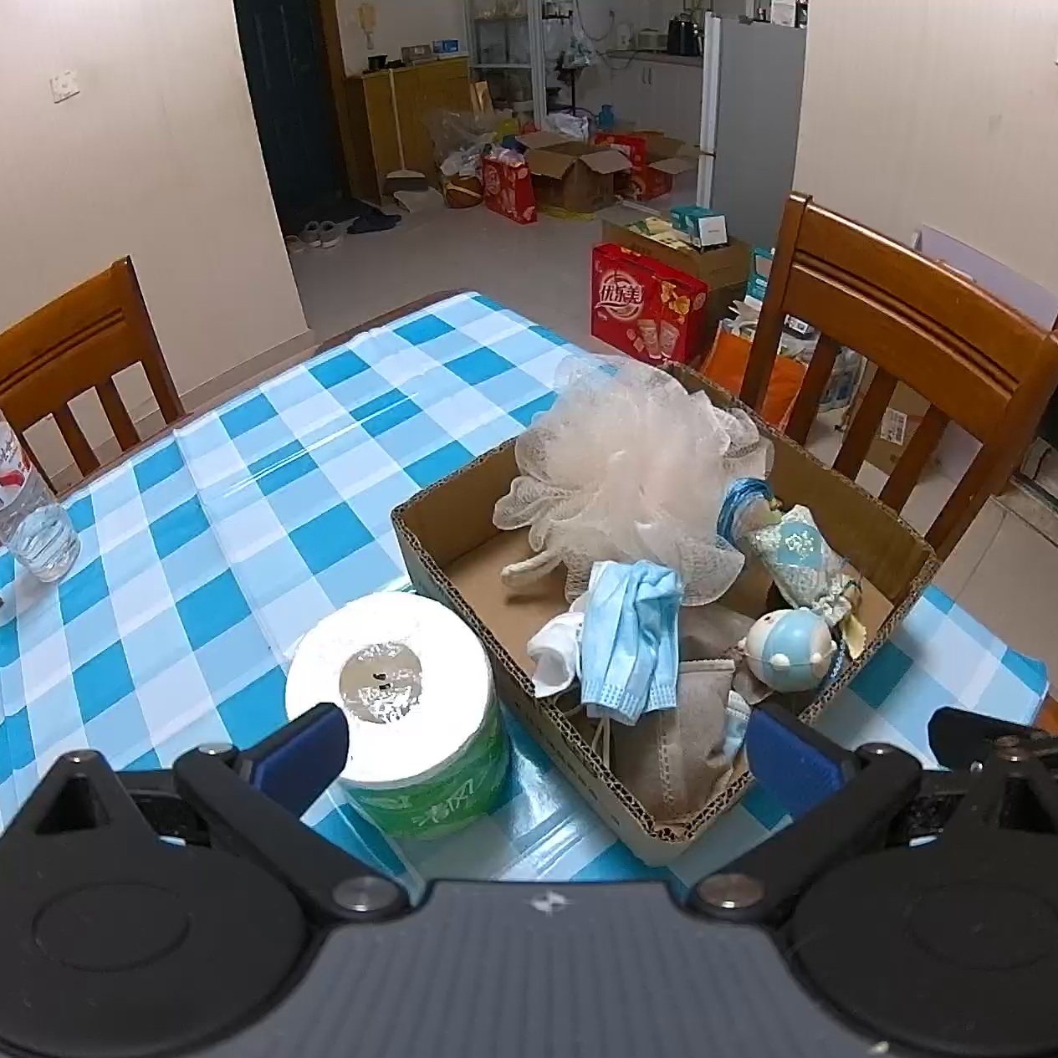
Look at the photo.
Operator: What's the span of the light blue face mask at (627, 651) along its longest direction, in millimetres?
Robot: That's around 80mm.
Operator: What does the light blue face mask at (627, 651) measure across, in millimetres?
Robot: I'd estimate 50mm.
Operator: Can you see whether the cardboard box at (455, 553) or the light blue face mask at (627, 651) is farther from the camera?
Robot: The cardboard box lies farther out.
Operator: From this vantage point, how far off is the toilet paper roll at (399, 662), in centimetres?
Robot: Roughly 28cm from the viewpoint.
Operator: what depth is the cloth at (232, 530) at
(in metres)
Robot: Approximately 0.48m.
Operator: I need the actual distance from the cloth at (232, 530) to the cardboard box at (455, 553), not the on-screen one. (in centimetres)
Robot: It's about 21cm.
